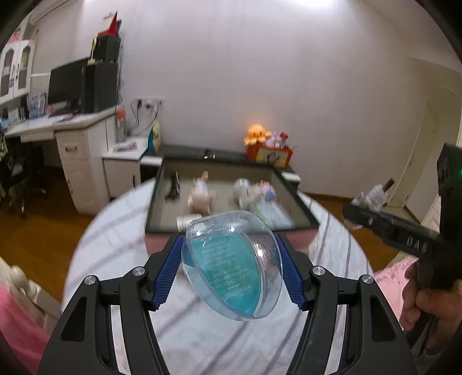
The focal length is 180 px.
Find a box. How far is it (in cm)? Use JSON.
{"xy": [257, 153], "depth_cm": 131.8}
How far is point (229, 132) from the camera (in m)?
1.426
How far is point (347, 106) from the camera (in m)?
1.322
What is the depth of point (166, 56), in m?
1.017
